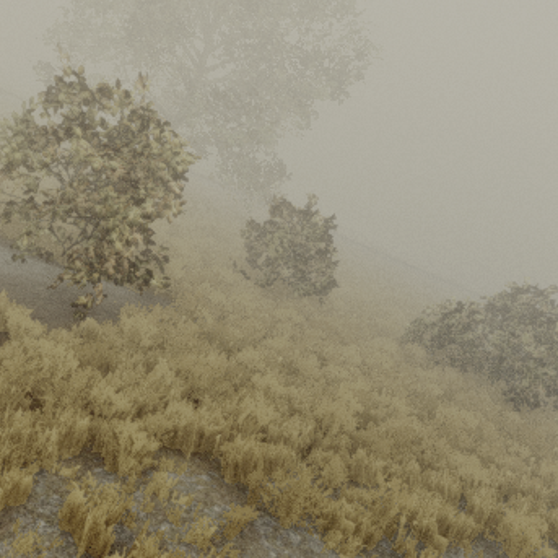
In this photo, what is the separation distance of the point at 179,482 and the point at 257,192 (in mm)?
23350

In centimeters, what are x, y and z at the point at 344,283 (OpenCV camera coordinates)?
(268, 13, 2075)

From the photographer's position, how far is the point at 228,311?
39.3 ft

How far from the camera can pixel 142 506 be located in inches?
187

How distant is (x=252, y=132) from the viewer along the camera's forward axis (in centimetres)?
2265

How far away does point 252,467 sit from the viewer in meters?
5.84

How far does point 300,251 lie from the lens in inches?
589

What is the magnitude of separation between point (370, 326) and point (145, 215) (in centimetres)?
872

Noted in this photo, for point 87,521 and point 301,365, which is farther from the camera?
point 301,365

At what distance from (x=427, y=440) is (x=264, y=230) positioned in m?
8.46

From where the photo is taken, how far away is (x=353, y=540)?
536 centimetres

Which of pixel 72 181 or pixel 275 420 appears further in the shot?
pixel 72 181

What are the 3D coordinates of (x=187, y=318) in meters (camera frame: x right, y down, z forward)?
(-1.65, 0.69, 9.87)

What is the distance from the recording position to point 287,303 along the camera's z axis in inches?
517

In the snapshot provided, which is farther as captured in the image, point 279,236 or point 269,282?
point 269,282

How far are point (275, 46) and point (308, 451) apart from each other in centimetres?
1952

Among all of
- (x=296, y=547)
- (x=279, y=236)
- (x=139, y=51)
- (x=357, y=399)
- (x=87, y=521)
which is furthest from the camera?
(x=139, y=51)

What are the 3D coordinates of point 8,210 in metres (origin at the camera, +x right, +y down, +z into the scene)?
(-4.64, -1.22, 9.28)

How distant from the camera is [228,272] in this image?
13.3 meters

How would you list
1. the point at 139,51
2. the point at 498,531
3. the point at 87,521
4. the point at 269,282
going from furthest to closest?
1. the point at 139,51
2. the point at 269,282
3. the point at 498,531
4. the point at 87,521

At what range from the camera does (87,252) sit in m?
8.41

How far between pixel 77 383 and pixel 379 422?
17.3ft

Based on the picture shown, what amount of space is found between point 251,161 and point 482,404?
56.6 feet
